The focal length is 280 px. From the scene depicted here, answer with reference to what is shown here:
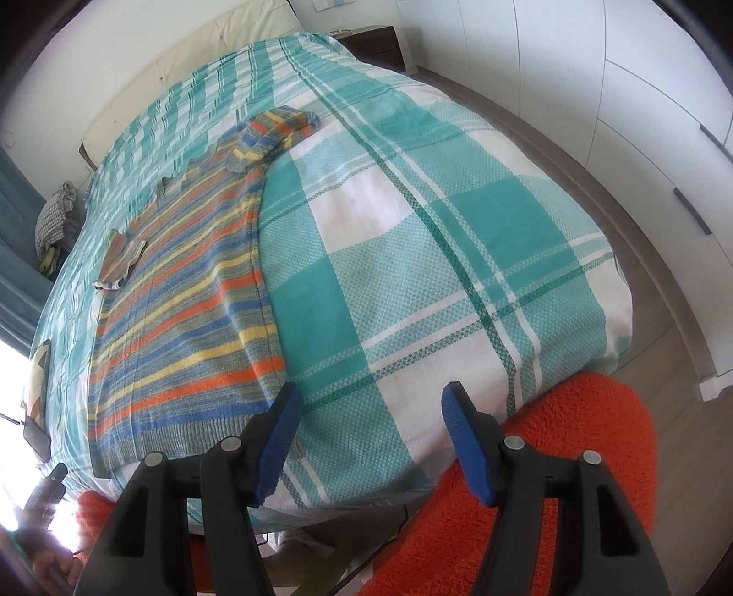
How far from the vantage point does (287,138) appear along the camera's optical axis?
0.306m

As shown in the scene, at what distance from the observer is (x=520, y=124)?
839 mm

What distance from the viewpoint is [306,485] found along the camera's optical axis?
0.176 meters

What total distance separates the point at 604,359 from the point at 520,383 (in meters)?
0.093

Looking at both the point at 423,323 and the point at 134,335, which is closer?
the point at 423,323

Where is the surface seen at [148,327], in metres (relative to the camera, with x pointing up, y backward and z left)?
(-0.014, -0.246, 0.250)

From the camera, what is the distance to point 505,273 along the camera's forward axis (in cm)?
16.9

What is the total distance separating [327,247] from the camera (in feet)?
0.695

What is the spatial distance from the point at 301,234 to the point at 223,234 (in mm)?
99

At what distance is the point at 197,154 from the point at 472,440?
65.7 centimetres

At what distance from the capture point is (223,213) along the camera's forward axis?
28.1 centimetres

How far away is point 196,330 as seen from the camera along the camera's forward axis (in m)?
0.219

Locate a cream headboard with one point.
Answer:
(193, 60)

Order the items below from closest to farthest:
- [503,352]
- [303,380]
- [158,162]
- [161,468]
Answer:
[161,468] → [503,352] → [303,380] → [158,162]

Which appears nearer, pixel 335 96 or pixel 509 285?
pixel 509 285

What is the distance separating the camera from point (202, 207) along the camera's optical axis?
1.050ft

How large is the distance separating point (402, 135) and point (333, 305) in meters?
0.198

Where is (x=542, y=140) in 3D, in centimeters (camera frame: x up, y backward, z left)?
(66.4, -77.1, -65.2)
